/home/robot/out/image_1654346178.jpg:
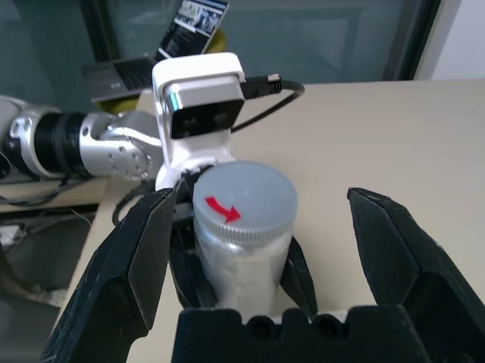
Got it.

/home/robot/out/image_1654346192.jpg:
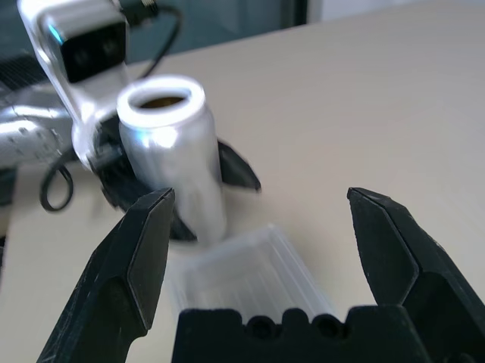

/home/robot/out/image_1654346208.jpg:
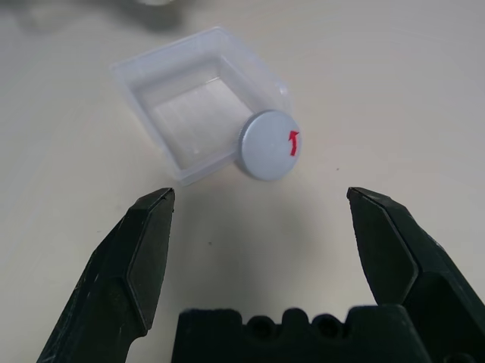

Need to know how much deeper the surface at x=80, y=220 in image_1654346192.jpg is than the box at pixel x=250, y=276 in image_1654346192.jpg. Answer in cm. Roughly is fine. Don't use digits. Eight centimetres.
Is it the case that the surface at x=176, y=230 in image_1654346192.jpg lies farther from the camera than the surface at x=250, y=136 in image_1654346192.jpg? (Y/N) N.
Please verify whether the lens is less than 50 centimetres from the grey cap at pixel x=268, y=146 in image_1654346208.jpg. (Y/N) Y.
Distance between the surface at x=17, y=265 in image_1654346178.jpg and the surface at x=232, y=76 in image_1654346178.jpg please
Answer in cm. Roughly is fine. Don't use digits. One hundred forty-three centimetres.
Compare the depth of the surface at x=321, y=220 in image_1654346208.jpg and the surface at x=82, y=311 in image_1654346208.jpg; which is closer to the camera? The surface at x=82, y=311 in image_1654346208.jpg.
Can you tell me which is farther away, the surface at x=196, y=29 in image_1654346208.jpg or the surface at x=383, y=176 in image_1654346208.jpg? The surface at x=196, y=29 in image_1654346208.jpg.
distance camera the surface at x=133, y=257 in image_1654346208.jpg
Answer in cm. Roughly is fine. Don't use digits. Eight centimetres.
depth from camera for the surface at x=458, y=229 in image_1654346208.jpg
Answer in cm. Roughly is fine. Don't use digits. Twenty-one centimetres.
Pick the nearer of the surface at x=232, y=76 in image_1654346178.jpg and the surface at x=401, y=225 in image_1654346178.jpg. The surface at x=401, y=225 in image_1654346178.jpg.
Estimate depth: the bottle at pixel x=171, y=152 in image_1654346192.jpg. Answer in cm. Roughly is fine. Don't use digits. Seventeen centimetres.
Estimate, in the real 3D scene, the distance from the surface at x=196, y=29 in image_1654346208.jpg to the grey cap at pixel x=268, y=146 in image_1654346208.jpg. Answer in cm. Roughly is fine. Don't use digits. Twenty-one centimetres.
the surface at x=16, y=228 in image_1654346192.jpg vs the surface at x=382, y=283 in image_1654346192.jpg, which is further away The surface at x=16, y=228 in image_1654346192.jpg.
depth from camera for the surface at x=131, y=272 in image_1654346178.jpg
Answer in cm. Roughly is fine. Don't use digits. Eight centimetres.
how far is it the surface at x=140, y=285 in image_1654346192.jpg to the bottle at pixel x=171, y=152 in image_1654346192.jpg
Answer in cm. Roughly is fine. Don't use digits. Ten centimetres.
